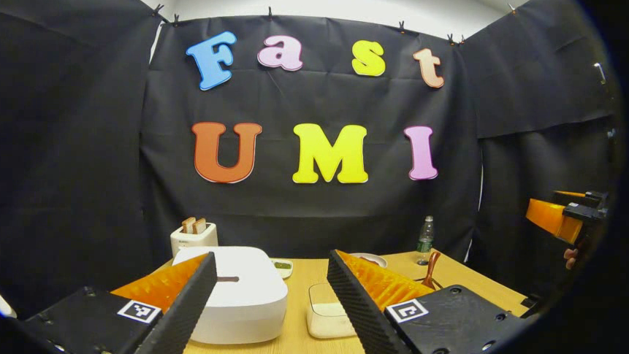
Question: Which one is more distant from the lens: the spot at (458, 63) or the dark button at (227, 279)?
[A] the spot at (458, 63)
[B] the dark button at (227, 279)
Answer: A

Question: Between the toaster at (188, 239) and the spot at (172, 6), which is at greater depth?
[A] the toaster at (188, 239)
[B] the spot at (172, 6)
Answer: B

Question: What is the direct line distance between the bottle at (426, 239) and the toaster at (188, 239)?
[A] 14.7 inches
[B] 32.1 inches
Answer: B

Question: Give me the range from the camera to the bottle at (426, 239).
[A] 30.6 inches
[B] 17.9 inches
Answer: A

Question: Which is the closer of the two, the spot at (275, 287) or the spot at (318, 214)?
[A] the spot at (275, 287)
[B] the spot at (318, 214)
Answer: A

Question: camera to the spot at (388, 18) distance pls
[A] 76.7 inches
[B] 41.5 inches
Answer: B

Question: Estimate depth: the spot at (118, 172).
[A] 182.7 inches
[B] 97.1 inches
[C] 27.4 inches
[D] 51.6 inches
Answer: C

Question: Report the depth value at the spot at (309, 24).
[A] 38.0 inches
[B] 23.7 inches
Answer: A

